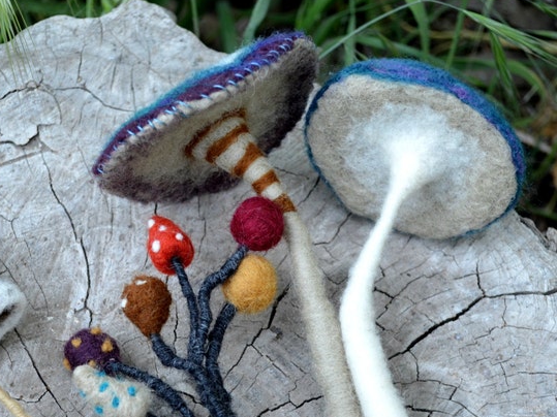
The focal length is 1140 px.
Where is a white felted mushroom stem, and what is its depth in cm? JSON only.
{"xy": [390, 412], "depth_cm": 39.1}
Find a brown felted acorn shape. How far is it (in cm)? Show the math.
Pixel: (147, 303)
Endpoints: (141, 275), (152, 333)
Span in pixels = √((152 − 141)² + (333 − 275)²) = 59 px
Physical span ≈ 2.1 cm
Depth = focal length × physical span / span in pixels = 1140 × 2.1 / 59 = 40.6 cm
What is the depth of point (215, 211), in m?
0.46
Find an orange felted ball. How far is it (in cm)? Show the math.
Pixel: (251, 285)
Endpoints: (239, 311), (265, 258)
Span in pixels = √((265 − 239)² + (311 − 258)²) = 59 px
Physical span ≈ 2.1 cm
Depth = focal length × physical span / span in pixels = 1140 × 2.1 / 59 = 40.6 cm
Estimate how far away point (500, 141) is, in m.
0.41
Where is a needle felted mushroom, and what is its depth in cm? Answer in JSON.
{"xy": [217, 160], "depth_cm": 42.6}
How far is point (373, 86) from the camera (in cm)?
40.6
